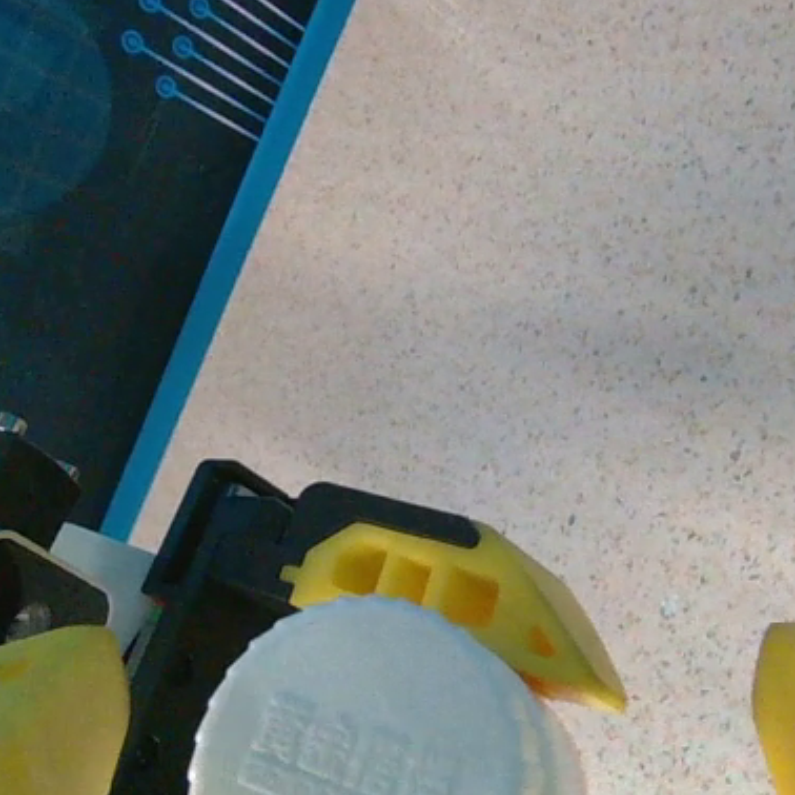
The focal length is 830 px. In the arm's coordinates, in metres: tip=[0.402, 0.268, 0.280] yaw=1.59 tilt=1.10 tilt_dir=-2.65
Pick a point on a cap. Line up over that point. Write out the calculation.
Cap: pixel (369, 732)
Where the gripper would land: (452, 669)
Gap right in the image ≈ -0.009 m
Gap up in the image ≈ -0.007 m
Image right, in the arm's axes = (cos(yaw), sin(yaw)) = (cos(1.59), sin(1.59)) = (-0.019, 1.000)
Image up, in the arm's axes = (-sin(yaw), cos(yaw)) = (-1.000, -0.019)
Move = gap right × image right + gap up × image up = -0.009 × (-0.019, 1.000) + (-0.007) × (-1.000, -0.019) = (0.007, -0.009) m
Goal = tip + move = (0.402, 0.268) + (0.007, -0.009) = (0.409, 0.259) m
Length of the move = √(0.007² + (-0.009)²) = 0.011 m
Lined up before the move (within 0.02 m)? 0.011 < 0.02, so yes
